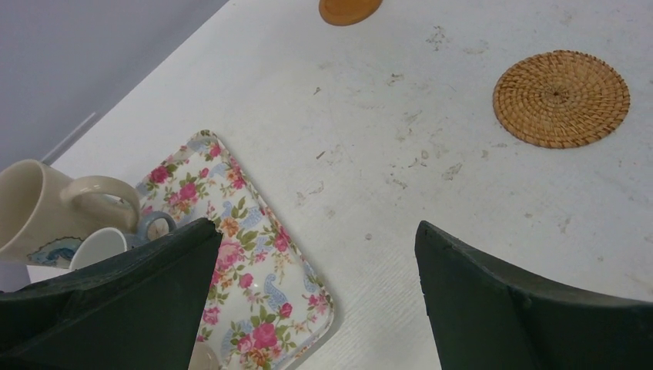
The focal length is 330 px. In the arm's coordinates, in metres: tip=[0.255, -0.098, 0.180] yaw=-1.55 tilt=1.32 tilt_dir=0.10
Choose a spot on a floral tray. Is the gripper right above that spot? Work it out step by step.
Floral tray: at (268, 308)
Where the gripper would land: (379, 284)
Offset right in the picture: about -0.108 m
Offset up in the picture: about -0.020 m
Picture right, in the arm's axes = (cos(yaw), sin(yaw)) = (cos(-1.55), sin(-1.55)) = (0.021, -1.000)
Picture up, in the arm's axes = (-sin(yaw), cos(yaw)) = (1.000, 0.021)
Move = offset right * picture right + offset up * picture up = -0.108 * (0.021, -1.000) + (-0.020) * (1.000, 0.021) = (-0.022, 0.108) m
Target = tip + move = (0.255, -0.098) + (-0.022, 0.108) = (0.233, 0.010) m
Length of the move = sqrt((-0.022)^2 + 0.108^2) = 0.110 m
Lined up (within 0.02 m)? 0.110 >= 0.02, so no
